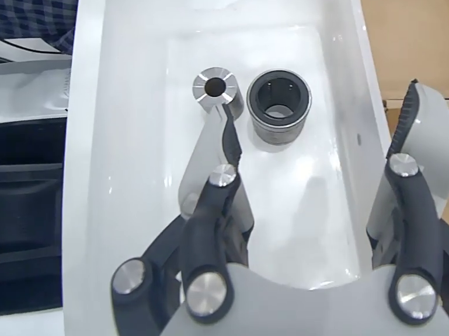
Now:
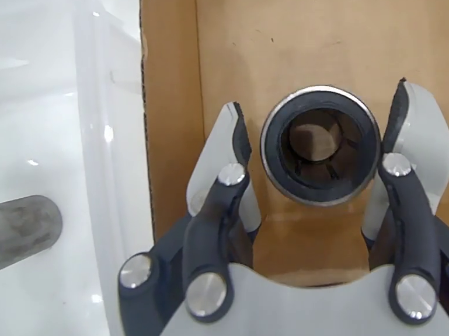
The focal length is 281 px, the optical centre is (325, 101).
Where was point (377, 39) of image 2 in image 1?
[425, 23]
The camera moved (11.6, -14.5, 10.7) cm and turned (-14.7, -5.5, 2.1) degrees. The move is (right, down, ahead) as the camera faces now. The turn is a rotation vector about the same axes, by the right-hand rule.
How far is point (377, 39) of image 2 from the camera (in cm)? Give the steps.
Same point in image 1: (425, 23)
Lens distortion: small
With the camera's turn undone = (425, 23) rotated by (14.7, 5.5, -2.1) degrees = (466, -73)
Parallax in y = -73 - 39 = -112 px
Pixels from centre = -73 - 101 = -174 px
Depth = (focal length * move down - pixels from centre * move ahead) / parallax = (281 * (-14.5) - (-174) * 10.7) / (-112) = (-4074.5 - (-1861.8)) / (-112) = -2212.7 / (-112) = 19.8 cm
